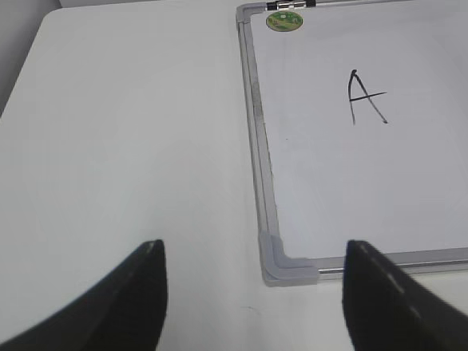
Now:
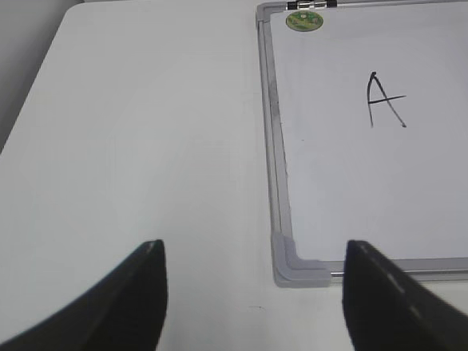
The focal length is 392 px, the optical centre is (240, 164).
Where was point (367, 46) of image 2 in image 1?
[347, 45]
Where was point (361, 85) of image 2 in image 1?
[342, 83]
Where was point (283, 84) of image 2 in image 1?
[265, 84]
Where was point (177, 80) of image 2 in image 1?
[159, 84]
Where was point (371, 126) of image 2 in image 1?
[353, 123]
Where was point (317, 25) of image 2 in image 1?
[297, 24]
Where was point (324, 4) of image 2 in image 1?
[303, 4]
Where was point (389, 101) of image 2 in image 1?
[370, 98]
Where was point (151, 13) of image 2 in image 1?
[130, 16]
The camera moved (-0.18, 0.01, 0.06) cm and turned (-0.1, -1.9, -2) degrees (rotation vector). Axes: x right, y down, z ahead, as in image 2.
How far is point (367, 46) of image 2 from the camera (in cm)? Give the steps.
In image 1: (347, 45)
Lens distortion: small
Corrected for the turn = (347, 45) rotated by (0.1, 1.9, 2) degrees = (365, 47)
Disparity in x = 365 − 367 = -2 px, too small to triangulate
Depth by eye ≈ 54.8 cm
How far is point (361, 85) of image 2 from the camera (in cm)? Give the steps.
In image 1: (342, 83)
Lens distortion: small
Corrected for the turn = (342, 83) rotated by (0.1, 1.9, 2) degrees = (359, 85)
Disparity in x = 359 − 361 = -2 px, too small to triangulate
Depth by eye ≈ 49.9 cm
